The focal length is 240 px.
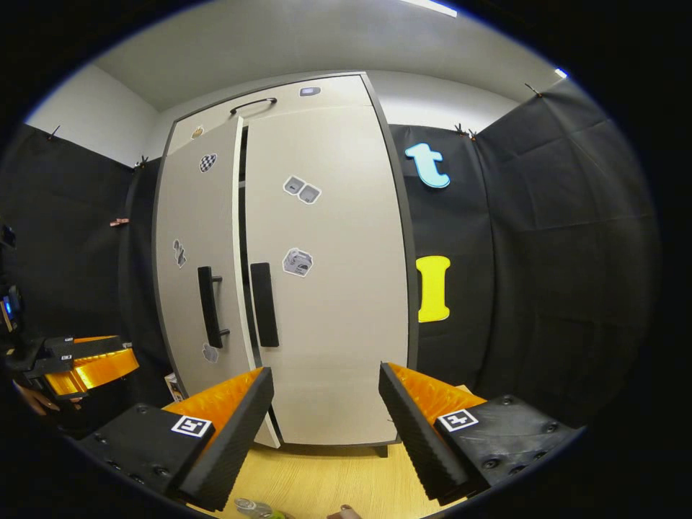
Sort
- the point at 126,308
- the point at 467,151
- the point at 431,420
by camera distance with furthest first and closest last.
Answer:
the point at 467,151
the point at 126,308
the point at 431,420

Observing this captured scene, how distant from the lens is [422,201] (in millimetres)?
954

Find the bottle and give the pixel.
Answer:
(254, 507)

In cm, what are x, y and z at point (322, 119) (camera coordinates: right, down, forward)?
(-3.6, -31.1, 37.2)

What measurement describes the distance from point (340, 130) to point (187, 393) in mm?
779

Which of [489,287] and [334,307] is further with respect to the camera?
[489,287]

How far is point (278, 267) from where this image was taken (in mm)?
362

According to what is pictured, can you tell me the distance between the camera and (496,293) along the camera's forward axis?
89.9cm

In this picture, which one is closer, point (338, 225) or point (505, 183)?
point (338, 225)

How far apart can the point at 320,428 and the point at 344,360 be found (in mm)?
213

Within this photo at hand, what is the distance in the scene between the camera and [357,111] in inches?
14.48

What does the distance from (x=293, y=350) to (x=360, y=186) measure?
333mm

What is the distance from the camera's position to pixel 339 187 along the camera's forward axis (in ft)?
1.19

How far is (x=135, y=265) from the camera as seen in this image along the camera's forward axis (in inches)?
29.80

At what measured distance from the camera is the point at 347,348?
0.35m

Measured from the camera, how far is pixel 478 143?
37.47 inches

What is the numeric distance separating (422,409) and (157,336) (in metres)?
1.16

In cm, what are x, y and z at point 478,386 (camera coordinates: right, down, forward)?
(72.1, 72.9, 87.8)
